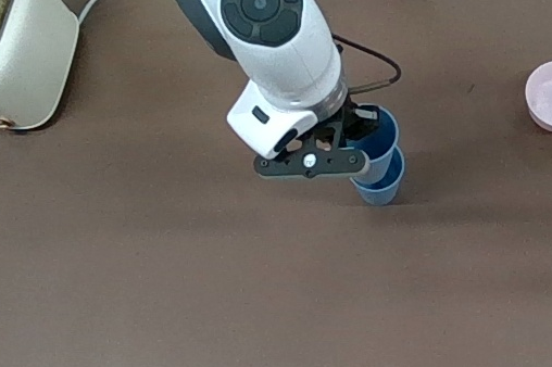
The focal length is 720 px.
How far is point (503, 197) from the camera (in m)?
1.13
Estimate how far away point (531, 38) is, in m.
1.23
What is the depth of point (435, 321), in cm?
106.3
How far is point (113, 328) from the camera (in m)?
1.07
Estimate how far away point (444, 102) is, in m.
1.19
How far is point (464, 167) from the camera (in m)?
1.15
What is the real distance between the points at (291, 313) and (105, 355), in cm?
28.0
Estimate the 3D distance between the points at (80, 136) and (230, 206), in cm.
28.6
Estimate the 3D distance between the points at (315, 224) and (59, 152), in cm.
44.4
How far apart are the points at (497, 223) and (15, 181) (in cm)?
77.7
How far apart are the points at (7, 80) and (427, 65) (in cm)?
65.5
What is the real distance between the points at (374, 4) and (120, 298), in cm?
64.0
